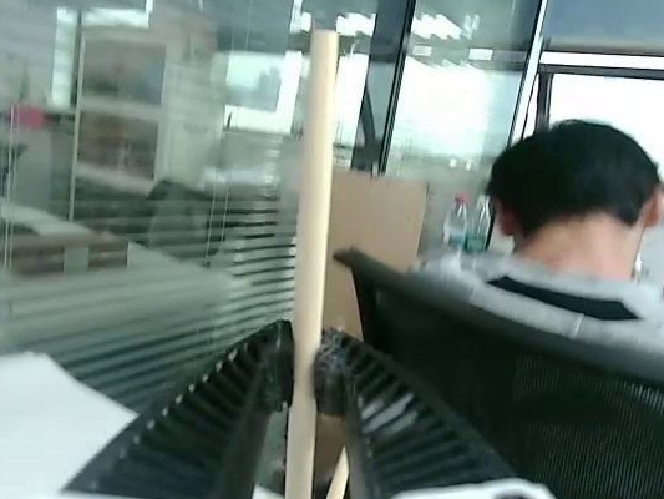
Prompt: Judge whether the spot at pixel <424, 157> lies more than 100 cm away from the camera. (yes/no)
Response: yes

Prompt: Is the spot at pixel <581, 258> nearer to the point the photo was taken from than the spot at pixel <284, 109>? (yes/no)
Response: yes

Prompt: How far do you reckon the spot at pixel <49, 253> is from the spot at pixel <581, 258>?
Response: around 65.6 cm

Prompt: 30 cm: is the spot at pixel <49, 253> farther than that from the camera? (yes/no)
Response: yes

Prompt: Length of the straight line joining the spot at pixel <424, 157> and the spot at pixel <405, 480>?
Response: around 159.2 cm

